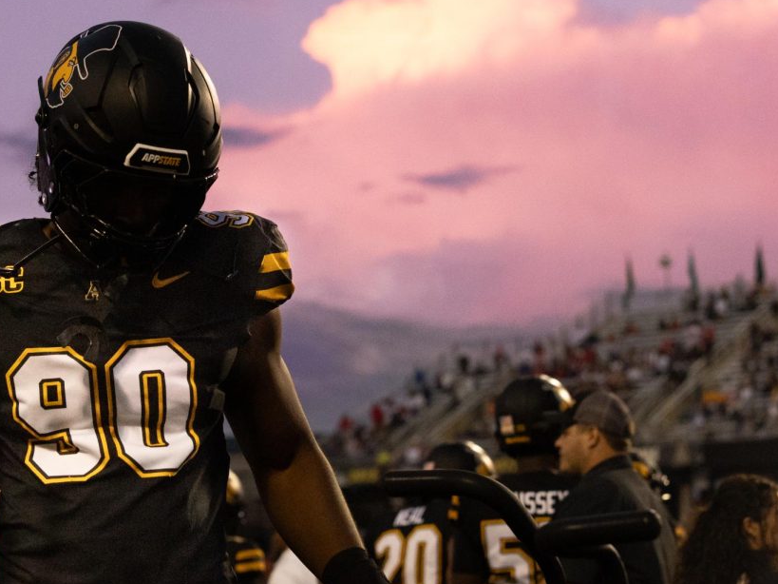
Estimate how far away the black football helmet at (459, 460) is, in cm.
741.8
